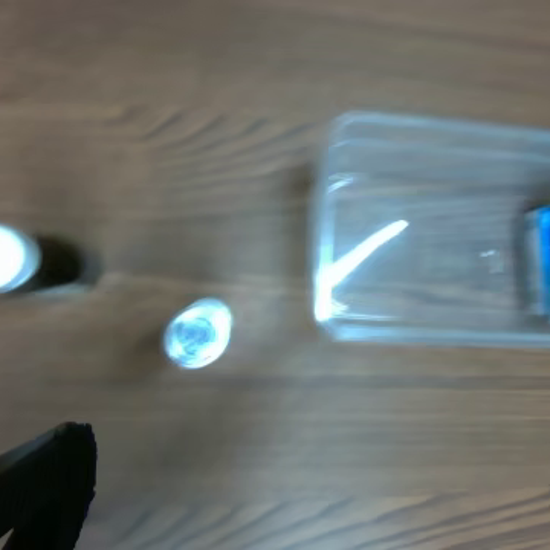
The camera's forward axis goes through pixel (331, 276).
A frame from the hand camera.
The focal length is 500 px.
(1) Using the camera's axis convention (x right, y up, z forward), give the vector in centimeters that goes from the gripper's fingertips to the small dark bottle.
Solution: (-14.9, 4.1, 13.5)
